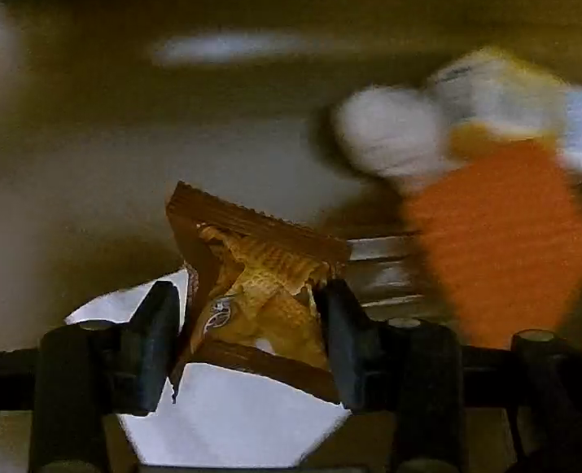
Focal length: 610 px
Operator: Say whether point 450,372 is located less than 20 centimetres from the camera that shot this.
Robot: yep
Operator: Looking at this photo, would you say point 309,247 is nearer to the camera than point 216,119?
Robot: yep
Operator: Looking at this photo, what's the depth of the open cardboard box located at 110,89?
Robot: 26.8 centimetres
Operator: Tell me if point 348,57 is farther away than point 80,137.
Robot: yep
Operator: How far does the open cardboard box located at 110,89 sit from point 348,57?
Robot: 12.5 centimetres
Operator: Estimate the distance that separates point 216,119 and point 80,137.
Robot: 6.6 centimetres
Operator: Tell me how far into the scene point 562,194 sits, measured from the camera.
Robot: 27.7 centimetres
Operator: How far is point 562,194 located from point 450,372?
Robot: 21.7 centimetres
